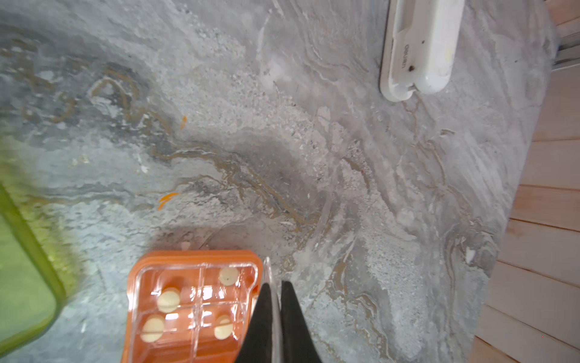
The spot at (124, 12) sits 10cm from the camera.
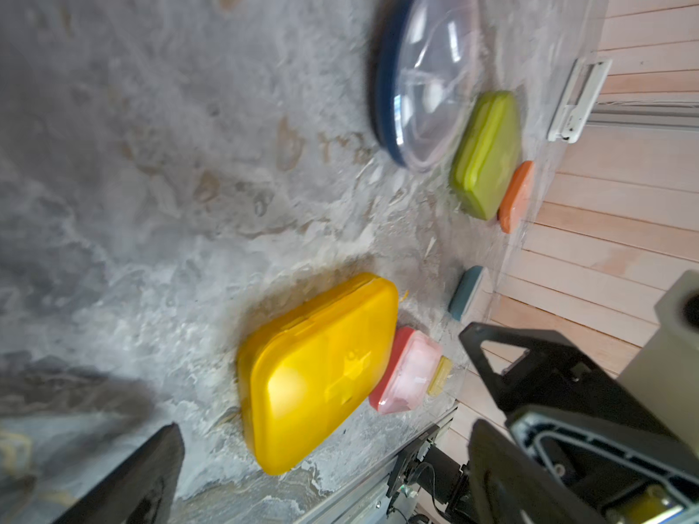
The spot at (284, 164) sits 11cm from the camera.
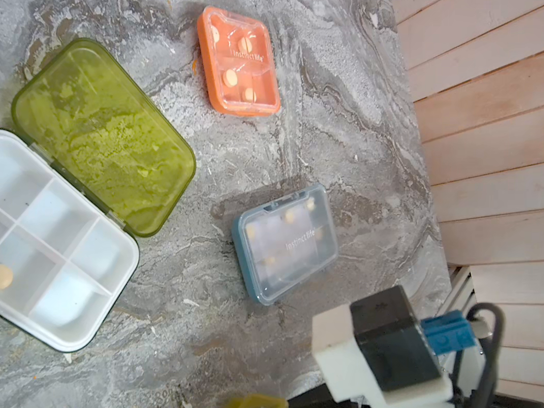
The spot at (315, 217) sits 31cm from the camera.
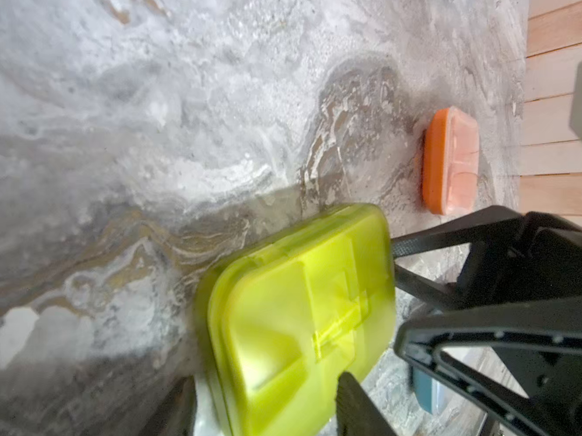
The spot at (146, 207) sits 8cm from the camera.
